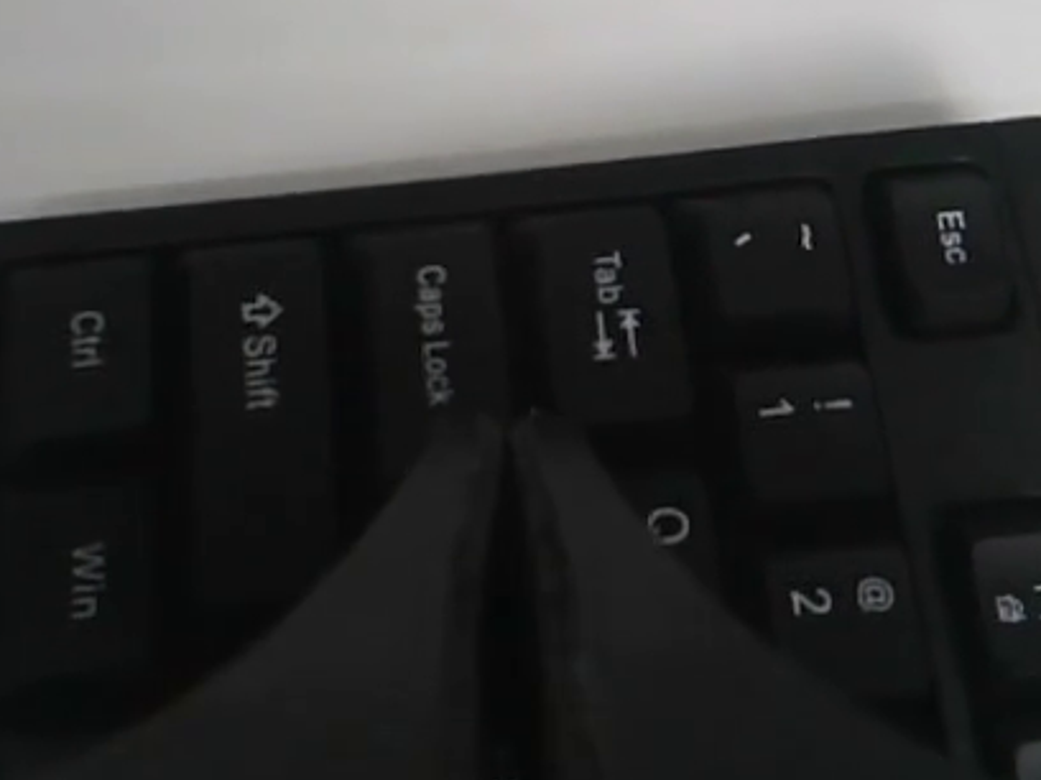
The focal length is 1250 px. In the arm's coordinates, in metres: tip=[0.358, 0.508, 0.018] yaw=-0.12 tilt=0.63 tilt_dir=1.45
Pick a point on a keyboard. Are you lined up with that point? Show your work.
Keyboard: pixel (264, 350)
Going straight down, the gripper lands at: (496, 571)
Error right in the image ≈ -0.026 m
Error up in the image ≈ 0.022 m
Image right, in the arm's axes = (cos(yaw), sin(yaw)) = (cos(-0.12), sin(-0.12)) = (0.993, -0.120)
Image up, in the arm's axes = (-sin(yaw), cos(yaw)) = (0.120, 0.993)
Move = error right × image right + error up × image up = -0.026 × (0.993, -0.120) + 0.022 × (0.120, 0.993) = (-0.023, 0.025) m
New position = tip + move = (0.358, 0.508) + (-0.023, 0.025) = (0.335, 0.533) m
Distance to move = √((-0.023)² + 0.025²) = 0.034 m
Lined up (within 0.02 m)? 0.034 ≥ 0.02, so no
